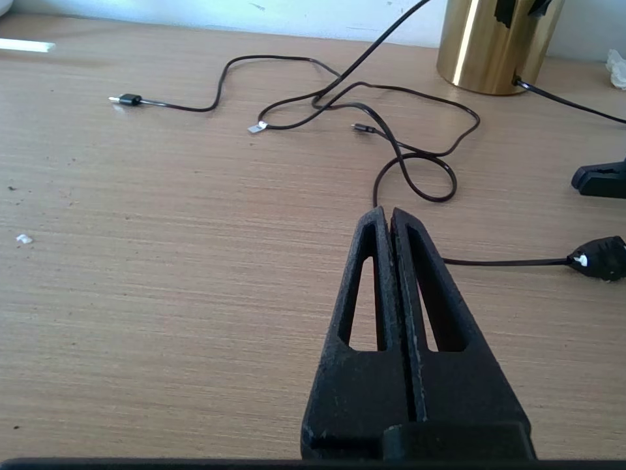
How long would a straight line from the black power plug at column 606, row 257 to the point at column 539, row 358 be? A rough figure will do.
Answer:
0.11 meters
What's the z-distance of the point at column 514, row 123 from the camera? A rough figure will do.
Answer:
0.47 meters
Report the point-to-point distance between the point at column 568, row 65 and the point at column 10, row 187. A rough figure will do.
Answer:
0.69 meters
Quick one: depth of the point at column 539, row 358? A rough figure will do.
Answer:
0.27 meters
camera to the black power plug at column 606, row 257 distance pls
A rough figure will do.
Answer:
0.31 meters
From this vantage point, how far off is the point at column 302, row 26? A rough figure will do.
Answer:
0.61 meters
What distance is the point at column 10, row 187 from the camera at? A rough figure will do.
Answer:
0.39 meters
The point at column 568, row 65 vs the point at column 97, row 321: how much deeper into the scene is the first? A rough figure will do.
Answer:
0.28 meters
